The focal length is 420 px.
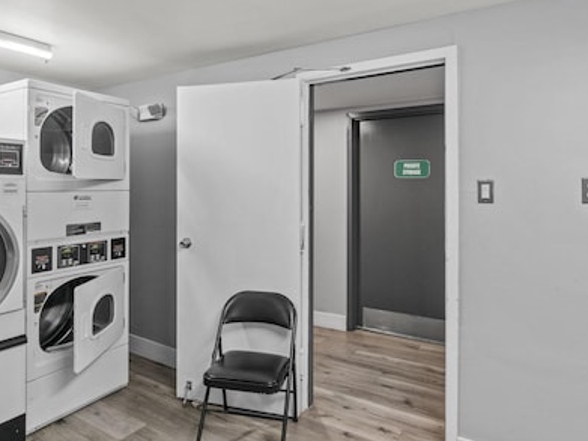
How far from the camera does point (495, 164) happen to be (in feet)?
6.94

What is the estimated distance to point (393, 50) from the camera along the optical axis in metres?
2.33

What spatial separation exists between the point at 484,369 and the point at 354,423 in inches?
34.0

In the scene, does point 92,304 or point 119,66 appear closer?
point 92,304

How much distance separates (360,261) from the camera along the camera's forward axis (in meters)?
4.29

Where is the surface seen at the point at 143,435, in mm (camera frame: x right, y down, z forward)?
(-863, 1213, 2435)

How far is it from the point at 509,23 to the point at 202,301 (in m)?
2.35

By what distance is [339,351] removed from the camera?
3.77 meters

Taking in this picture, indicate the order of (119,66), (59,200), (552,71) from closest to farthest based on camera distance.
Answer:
1. (552,71)
2. (59,200)
3. (119,66)

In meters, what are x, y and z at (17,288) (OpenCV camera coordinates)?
(-1.52, 0.37, 2.24)

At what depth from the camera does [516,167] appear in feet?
6.78

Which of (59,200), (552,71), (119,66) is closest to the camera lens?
(552,71)

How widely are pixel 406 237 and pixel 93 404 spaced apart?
114 inches

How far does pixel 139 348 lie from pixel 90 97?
220 cm

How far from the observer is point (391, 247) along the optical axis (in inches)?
163

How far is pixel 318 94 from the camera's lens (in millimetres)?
3652

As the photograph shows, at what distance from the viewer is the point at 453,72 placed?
7.02 feet

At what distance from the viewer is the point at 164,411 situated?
270 centimetres

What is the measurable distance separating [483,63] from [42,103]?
2.43m

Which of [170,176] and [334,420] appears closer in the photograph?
[334,420]

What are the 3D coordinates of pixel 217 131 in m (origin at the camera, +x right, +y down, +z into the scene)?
(-0.50, -0.58, 2.62)

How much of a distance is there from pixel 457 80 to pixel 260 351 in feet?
6.32

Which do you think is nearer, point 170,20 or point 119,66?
point 170,20
